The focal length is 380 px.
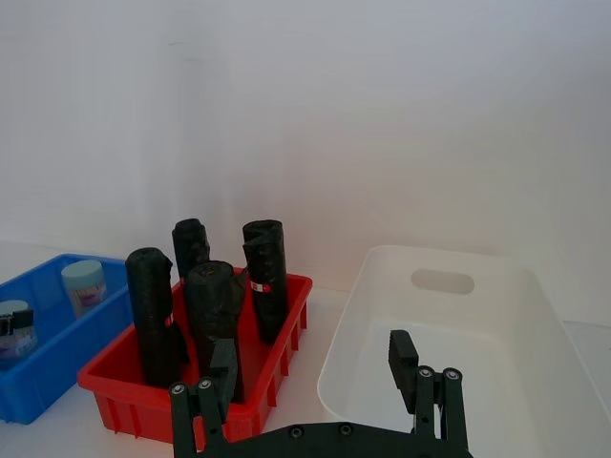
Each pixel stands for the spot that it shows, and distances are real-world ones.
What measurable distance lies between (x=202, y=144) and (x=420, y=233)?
0.361 m

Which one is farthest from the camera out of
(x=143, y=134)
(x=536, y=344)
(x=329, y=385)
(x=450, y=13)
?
(x=143, y=134)

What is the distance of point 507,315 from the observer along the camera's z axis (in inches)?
18.36

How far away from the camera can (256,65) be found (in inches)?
20.74

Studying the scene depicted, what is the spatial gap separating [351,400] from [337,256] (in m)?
0.243

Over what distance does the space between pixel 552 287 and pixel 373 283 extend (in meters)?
0.257

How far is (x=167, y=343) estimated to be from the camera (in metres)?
0.399

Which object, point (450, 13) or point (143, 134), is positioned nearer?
point (450, 13)

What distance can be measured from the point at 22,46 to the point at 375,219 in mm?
639

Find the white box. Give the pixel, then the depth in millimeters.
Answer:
(541, 316), 384 millimeters

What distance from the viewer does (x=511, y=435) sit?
1.174 feet

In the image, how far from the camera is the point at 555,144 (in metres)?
0.459

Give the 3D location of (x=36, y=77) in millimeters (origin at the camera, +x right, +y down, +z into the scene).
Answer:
(-451, -256, 628)

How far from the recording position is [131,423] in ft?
1.178

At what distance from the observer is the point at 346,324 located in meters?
0.369

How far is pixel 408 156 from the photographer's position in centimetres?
51.4

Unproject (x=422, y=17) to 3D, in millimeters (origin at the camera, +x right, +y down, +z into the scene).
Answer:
(143, -256, 450)

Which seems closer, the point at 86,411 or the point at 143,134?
the point at 86,411
